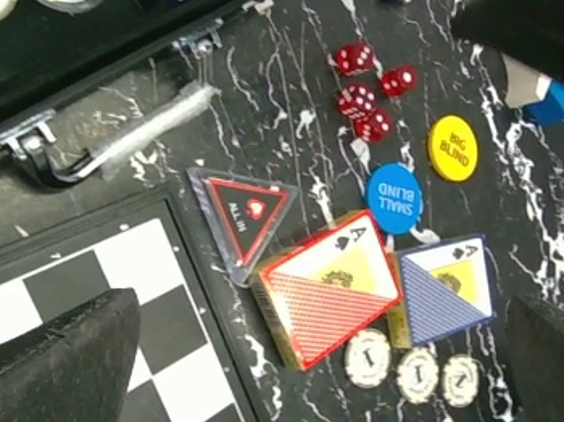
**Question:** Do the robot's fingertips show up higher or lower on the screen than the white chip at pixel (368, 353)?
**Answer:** higher

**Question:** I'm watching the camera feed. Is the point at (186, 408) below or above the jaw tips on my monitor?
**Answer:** below

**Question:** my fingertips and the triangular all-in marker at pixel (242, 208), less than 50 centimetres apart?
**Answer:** yes

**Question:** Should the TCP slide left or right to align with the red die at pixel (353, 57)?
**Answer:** right

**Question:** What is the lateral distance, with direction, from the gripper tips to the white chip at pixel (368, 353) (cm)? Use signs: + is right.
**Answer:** 2.7

